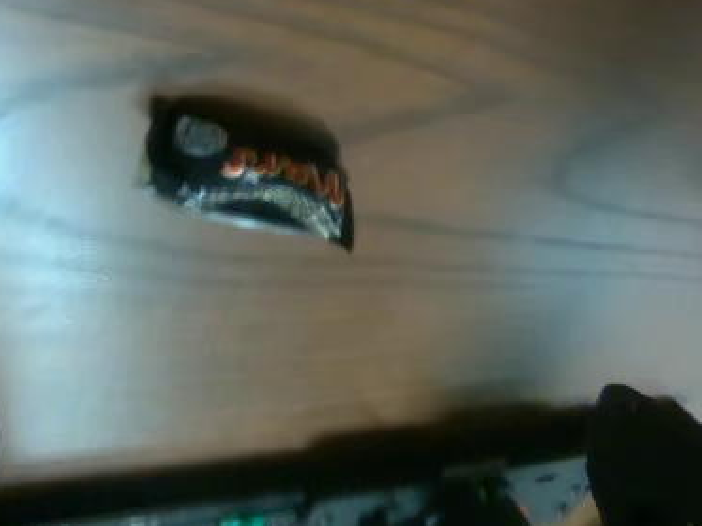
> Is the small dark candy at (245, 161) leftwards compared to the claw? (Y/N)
Y.
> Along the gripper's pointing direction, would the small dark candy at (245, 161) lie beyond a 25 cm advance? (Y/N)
N.
